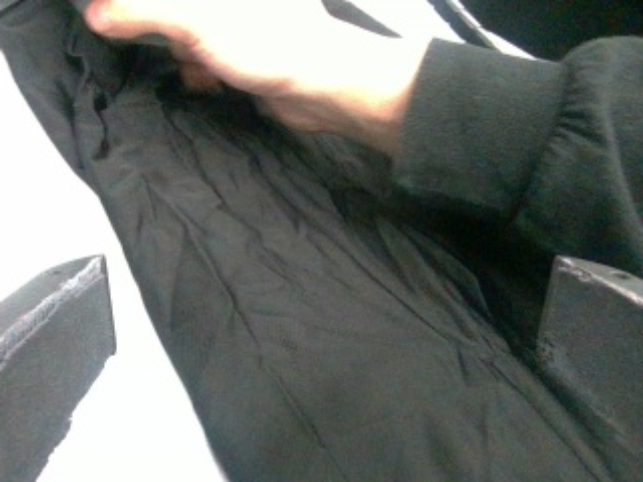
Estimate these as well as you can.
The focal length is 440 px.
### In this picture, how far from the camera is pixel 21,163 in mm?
183

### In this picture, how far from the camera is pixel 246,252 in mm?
188

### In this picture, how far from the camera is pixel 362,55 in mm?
189

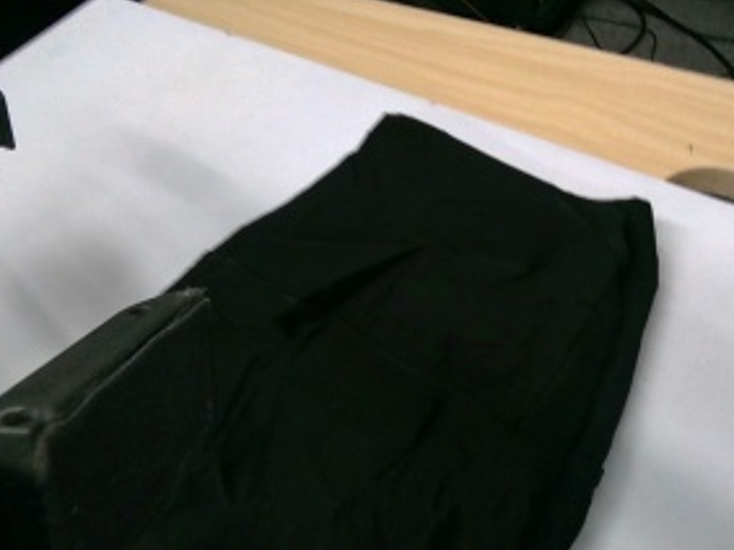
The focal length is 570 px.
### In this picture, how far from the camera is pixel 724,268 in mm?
196

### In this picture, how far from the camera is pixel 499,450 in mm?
164

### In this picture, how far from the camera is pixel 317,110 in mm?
338

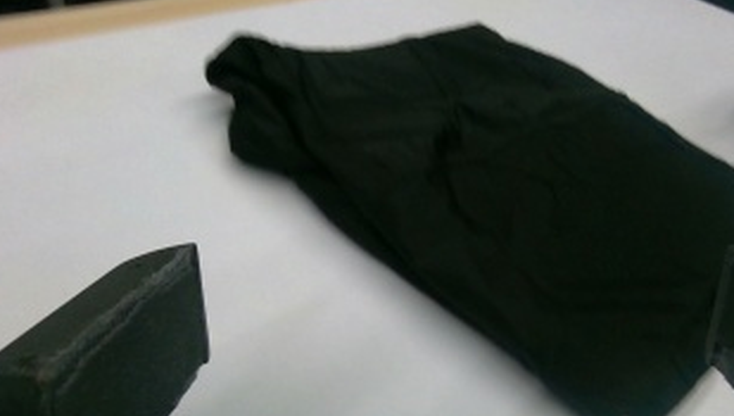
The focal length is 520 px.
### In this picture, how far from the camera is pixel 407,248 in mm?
217

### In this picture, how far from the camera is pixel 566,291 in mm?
206

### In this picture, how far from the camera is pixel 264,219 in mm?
235

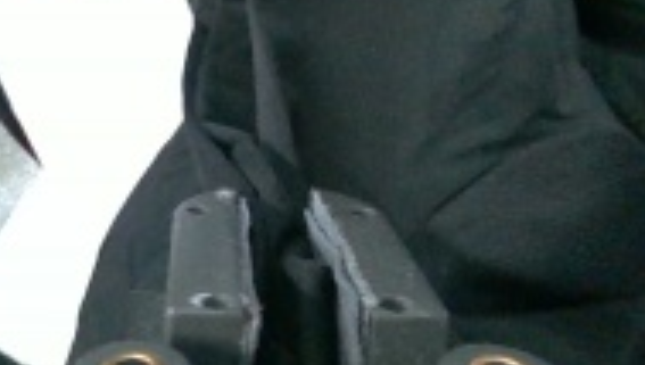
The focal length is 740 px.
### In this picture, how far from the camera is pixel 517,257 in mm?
127

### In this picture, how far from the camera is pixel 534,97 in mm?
147

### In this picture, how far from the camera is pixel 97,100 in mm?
266

